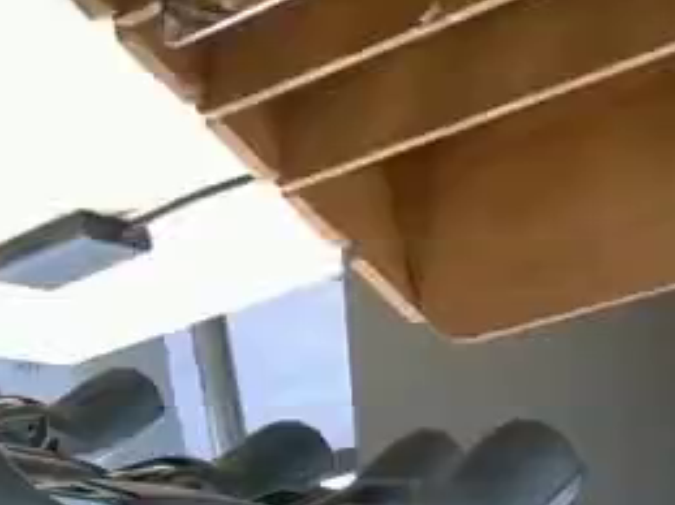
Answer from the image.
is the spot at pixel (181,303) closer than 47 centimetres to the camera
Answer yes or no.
No.
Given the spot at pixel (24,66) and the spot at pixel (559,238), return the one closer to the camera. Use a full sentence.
Of the spot at pixel (24,66) and the spot at pixel (559,238), the one in front from the camera's view is the spot at pixel (559,238).
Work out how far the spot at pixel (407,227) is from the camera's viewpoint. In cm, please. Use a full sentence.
The distance from the camera to the spot at pixel (407,227) is 26.6 centimetres.
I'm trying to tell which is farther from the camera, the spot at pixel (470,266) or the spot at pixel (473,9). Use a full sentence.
Of the spot at pixel (470,266) and the spot at pixel (473,9), the one farther from the camera is the spot at pixel (470,266).
